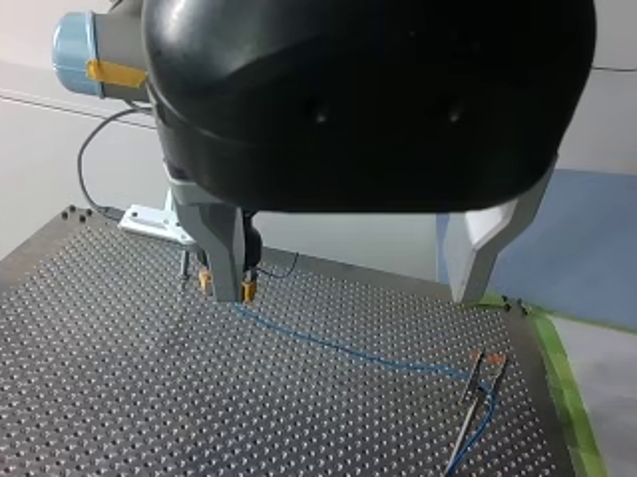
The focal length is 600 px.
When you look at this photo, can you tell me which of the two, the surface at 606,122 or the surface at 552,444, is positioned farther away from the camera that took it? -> the surface at 606,122
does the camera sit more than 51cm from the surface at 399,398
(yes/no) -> yes
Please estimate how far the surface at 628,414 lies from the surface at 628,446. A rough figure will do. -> 7cm
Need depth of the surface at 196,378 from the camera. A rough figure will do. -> 72cm
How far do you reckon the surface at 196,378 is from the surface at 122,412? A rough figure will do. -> 10cm
